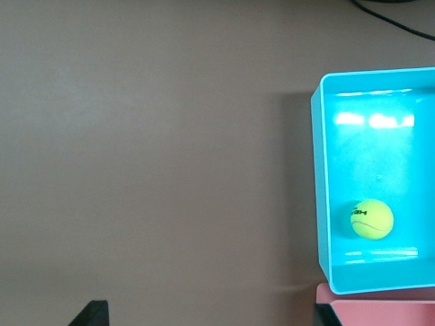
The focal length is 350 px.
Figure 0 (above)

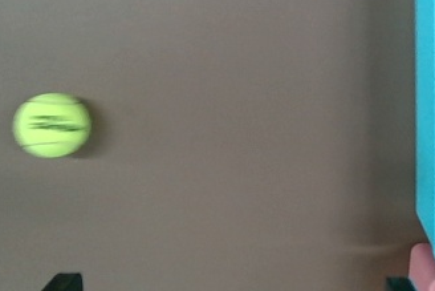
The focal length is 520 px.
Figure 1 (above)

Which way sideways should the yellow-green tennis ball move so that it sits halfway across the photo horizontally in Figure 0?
left

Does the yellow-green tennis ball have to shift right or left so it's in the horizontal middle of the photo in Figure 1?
right

